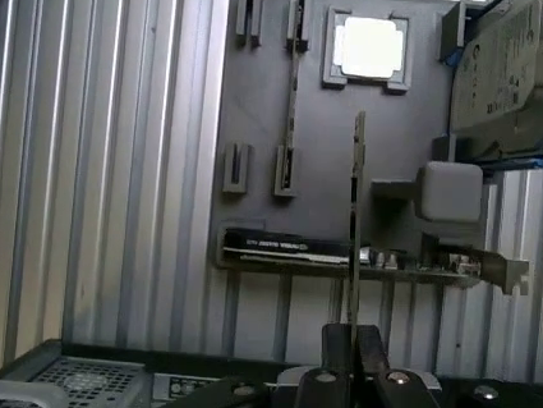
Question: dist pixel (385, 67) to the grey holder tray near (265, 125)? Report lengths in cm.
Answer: 9.8 cm

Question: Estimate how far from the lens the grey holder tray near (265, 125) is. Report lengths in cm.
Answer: 37.4 cm

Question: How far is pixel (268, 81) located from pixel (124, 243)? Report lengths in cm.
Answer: 16.2 cm

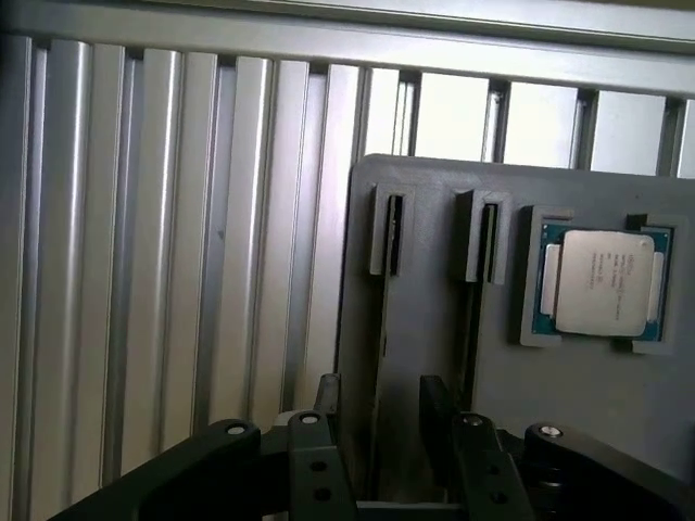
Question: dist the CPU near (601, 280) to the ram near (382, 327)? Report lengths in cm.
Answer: 9.0 cm

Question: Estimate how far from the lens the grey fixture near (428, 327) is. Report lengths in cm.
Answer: 18.4 cm

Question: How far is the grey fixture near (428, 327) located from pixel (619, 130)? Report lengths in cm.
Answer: 12.2 cm

